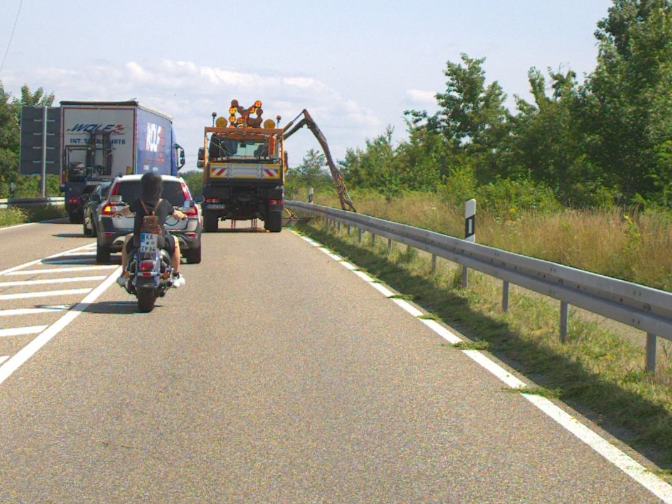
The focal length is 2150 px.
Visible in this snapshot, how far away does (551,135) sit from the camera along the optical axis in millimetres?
71753

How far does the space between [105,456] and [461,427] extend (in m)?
2.49

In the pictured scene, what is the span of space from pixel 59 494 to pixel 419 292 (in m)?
17.6

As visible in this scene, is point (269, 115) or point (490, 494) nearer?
point (490, 494)

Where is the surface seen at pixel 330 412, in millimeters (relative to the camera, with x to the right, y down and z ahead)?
(-40, 1020, 13793)

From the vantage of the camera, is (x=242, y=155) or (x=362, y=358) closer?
(x=362, y=358)

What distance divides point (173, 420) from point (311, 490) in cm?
299

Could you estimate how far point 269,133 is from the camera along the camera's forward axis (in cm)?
6337

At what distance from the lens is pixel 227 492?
1031cm

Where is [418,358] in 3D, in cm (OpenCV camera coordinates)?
(68, 88, 1793)

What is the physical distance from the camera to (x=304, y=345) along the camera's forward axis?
1926cm

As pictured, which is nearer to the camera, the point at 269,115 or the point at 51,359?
the point at 51,359

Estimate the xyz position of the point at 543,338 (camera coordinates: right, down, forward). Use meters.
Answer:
(1.87, 0.77, 19.58)

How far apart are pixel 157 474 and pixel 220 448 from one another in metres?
0.97

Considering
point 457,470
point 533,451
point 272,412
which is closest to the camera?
point 457,470

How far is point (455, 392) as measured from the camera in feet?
49.8

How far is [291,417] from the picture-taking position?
13.5 meters

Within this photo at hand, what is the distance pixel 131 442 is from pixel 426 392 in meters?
3.46

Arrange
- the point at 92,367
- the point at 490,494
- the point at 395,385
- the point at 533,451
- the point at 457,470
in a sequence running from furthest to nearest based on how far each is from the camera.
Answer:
the point at 92,367
the point at 395,385
the point at 533,451
the point at 457,470
the point at 490,494

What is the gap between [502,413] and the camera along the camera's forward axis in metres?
13.9

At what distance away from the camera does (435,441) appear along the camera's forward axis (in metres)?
12.4

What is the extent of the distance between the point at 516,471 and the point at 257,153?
163ft

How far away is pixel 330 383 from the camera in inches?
620
